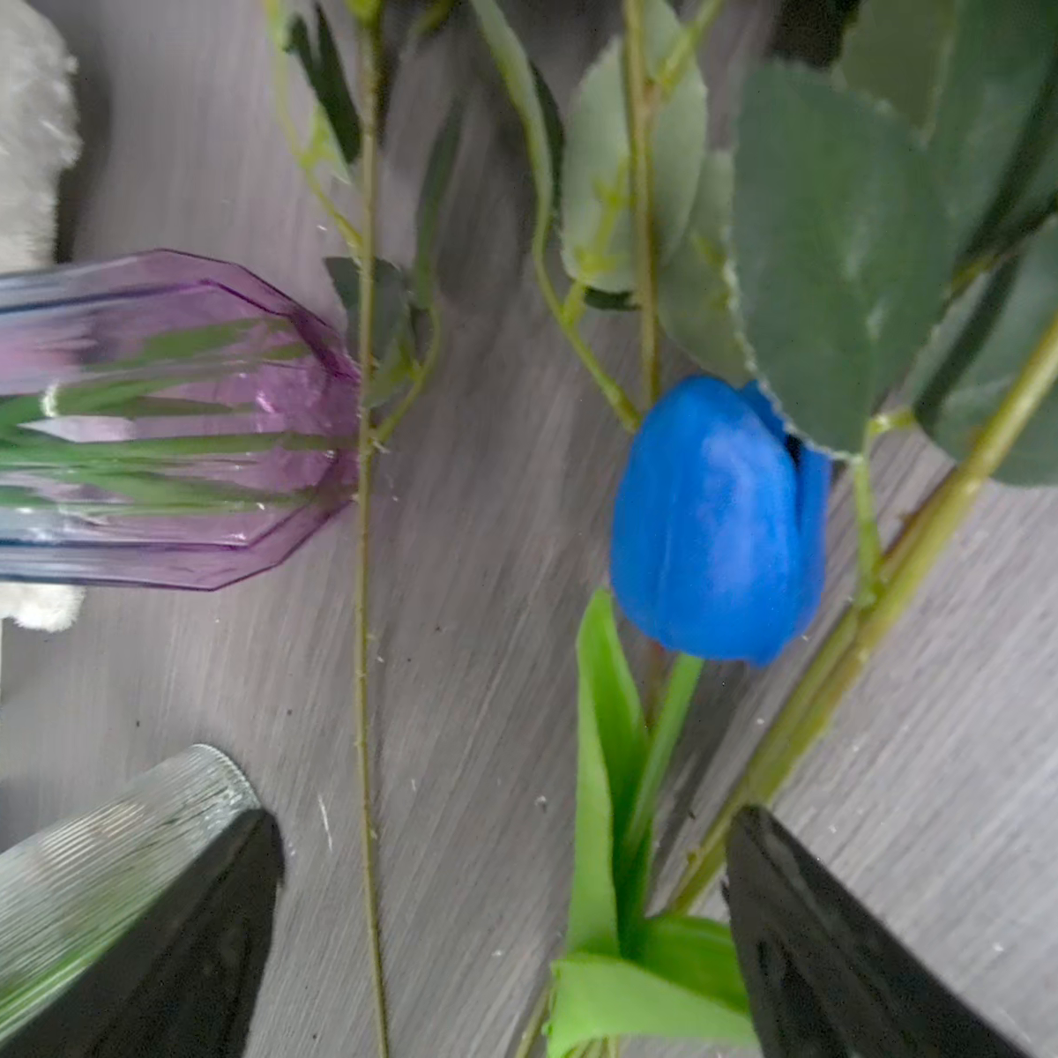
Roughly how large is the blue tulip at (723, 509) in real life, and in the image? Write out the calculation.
True size: about 3.9 cm
Opposite edges: (702, 659), (741, 388)
Apparent size = sqrt((741 - 702)^2 + (659 - 388)^2) = 274 px
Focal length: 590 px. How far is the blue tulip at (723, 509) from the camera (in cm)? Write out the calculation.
Distance from the camera = focal length * true size / apparent size = 590 * 3.9 / 274 = 8.4 cm
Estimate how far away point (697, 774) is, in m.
0.147
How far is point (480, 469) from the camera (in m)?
0.173
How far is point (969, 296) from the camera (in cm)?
7.6
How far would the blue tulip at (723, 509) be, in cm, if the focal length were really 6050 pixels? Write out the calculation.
Distance from the camera = focal length * true size / apparent size = 6050 * 3.9 / 274 = 86.1 cm
